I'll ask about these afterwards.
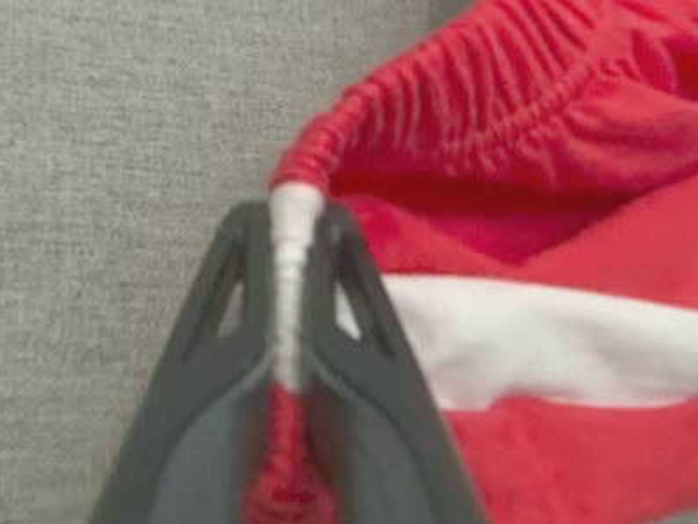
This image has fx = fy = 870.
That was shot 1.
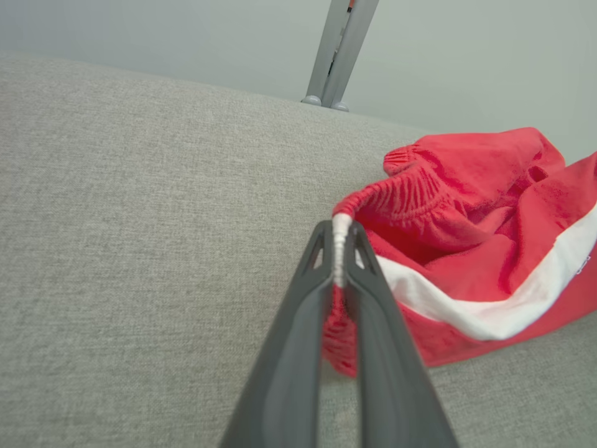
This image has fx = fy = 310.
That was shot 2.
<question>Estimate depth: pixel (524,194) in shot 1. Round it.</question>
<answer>6 inches, roughly.</answer>
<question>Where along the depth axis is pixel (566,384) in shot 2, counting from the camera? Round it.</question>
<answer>I'd estimate 6 inches.</answer>
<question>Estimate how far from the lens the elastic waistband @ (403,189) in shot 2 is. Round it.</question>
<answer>About 5 inches.</answer>
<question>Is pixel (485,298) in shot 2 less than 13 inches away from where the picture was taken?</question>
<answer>Yes</answer>
